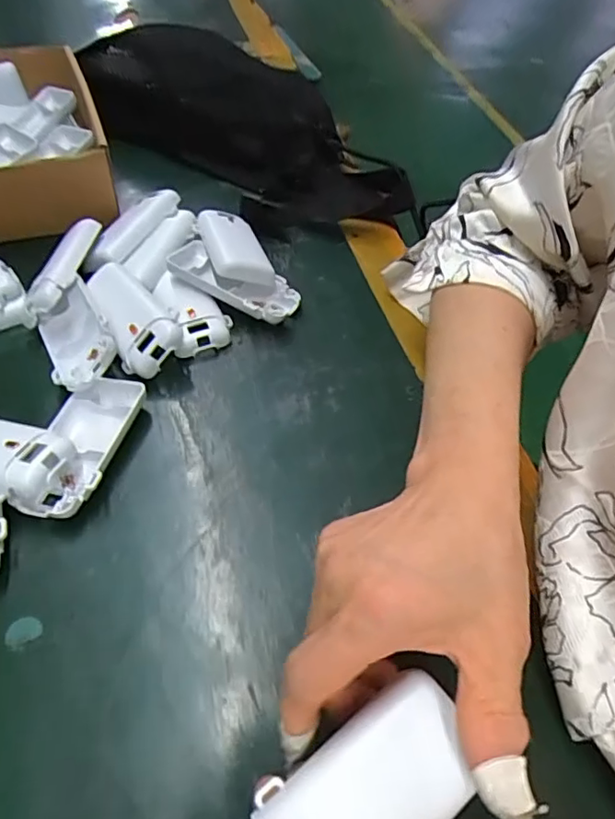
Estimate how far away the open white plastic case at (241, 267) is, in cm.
41.6
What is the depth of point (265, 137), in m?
0.481
